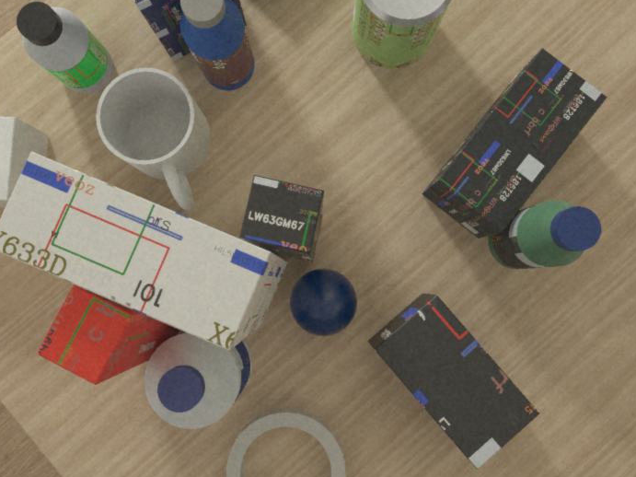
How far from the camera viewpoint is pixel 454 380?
20.52 inches

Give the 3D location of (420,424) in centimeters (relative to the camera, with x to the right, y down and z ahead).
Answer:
(8.9, 16.1, 59.2)

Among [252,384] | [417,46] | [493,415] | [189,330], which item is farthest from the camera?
[252,384]

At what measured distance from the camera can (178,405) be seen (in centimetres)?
45.4

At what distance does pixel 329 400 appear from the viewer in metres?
0.594

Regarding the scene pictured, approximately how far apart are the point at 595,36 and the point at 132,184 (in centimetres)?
44.1

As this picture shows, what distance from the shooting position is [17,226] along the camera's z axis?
0.390m

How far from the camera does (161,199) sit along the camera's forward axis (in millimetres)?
605

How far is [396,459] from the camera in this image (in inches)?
23.25

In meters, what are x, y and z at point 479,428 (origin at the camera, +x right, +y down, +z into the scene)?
(0.123, 0.145, 0.519)

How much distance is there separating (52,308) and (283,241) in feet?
0.973

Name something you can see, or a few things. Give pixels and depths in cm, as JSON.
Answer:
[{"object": "mug", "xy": [155, 127], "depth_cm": 60.5}, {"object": "box", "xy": [137, 253], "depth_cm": 38.9}, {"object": "bottle", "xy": [64, 47], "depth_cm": 52.6}]

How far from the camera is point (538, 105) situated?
20.83 inches

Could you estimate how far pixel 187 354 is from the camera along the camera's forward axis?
48.1 centimetres

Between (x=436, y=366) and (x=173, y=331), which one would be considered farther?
(x=173, y=331)

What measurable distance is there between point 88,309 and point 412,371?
0.248 m

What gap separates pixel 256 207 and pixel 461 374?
22.4 cm

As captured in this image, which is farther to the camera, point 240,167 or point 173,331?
point 240,167
